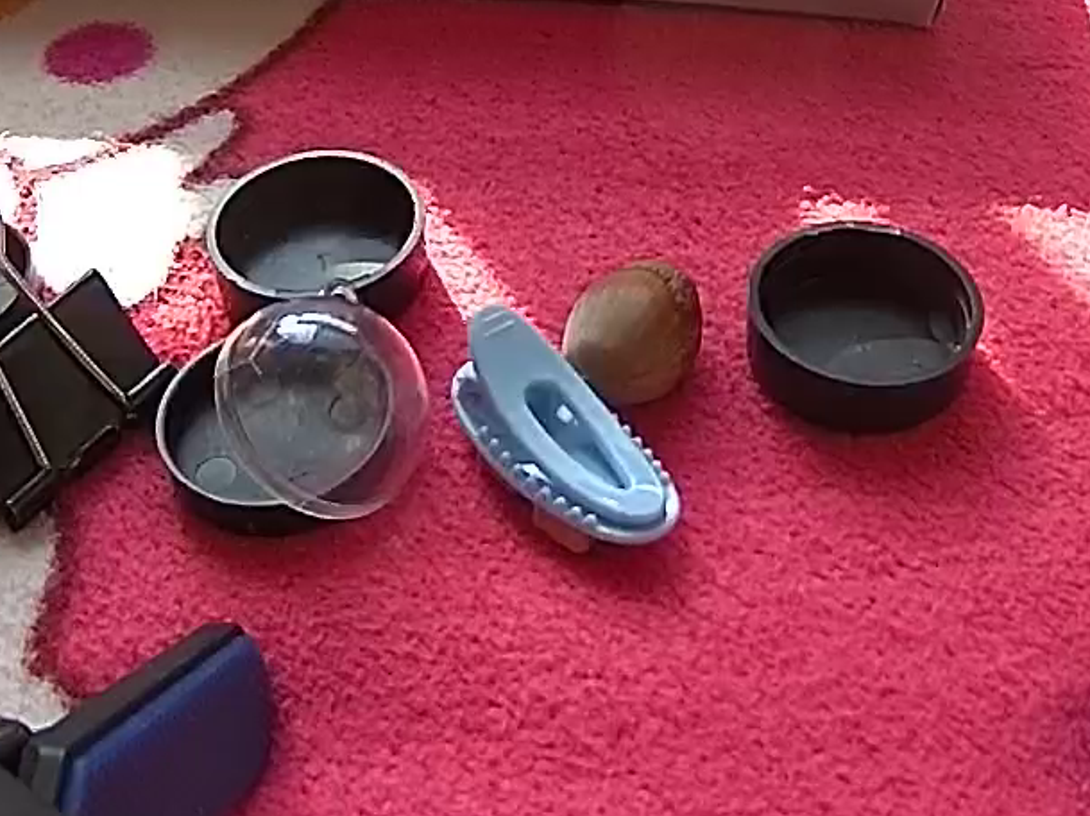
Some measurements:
Input: For a viewer looking at a mirror reflection of this photo, which item sits on the left-hand side, the light blue clip at column 523, row 401 or the black binder clip at column 67, row 378?
Output: the light blue clip
Input: If the robot finishes with the light blue clip at column 523, row 401 and moves on to the black binder clip at column 67, row 378, is its sideways motion in the image to the right or left?
Output: left
